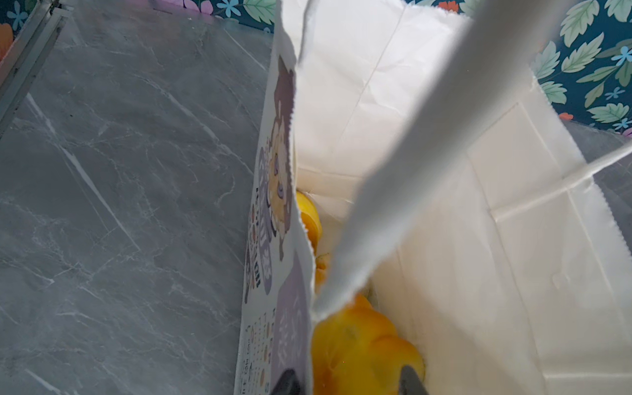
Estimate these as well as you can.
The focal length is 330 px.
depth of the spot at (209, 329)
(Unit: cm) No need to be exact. ~33cm
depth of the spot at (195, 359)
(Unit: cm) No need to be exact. ~32cm
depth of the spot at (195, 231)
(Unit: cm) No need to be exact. ~36cm
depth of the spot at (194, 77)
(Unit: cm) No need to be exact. ~44cm
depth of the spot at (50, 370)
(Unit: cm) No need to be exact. ~30cm
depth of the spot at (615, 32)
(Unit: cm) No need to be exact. ~45cm
